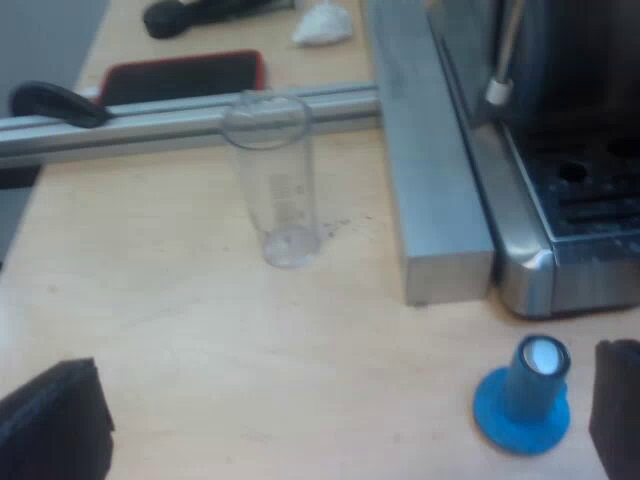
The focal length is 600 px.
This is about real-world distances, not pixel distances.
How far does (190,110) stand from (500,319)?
0.30 m

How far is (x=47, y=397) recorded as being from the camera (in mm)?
100

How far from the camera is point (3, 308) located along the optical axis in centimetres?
41.7

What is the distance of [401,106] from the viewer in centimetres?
44.4

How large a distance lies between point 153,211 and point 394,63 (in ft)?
0.72

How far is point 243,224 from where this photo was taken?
0.45m

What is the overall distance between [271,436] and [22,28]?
77.6 centimetres

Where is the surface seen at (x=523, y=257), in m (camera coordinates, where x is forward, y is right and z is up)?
(0.344, 0.110, -0.001)

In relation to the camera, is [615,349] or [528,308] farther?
[528,308]

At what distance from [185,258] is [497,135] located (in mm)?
232

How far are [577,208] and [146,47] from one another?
45.4cm

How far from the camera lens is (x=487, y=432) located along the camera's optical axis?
0.32 m

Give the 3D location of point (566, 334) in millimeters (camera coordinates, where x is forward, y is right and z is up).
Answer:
(370, 144, -48)

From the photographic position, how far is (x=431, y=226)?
36.7cm

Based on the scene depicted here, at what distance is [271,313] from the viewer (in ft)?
1.30

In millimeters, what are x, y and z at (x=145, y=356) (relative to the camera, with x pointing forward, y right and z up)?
(383, -115, -64)

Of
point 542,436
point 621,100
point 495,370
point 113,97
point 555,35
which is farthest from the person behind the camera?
point 113,97

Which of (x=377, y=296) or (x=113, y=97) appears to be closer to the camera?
(x=377, y=296)

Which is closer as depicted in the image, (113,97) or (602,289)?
(602,289)

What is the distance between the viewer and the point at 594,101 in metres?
0.41

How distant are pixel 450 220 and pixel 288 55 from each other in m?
0.30

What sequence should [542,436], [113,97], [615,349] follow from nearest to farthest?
[615,349], [542,436], [113,97]

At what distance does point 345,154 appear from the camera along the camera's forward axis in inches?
19.41
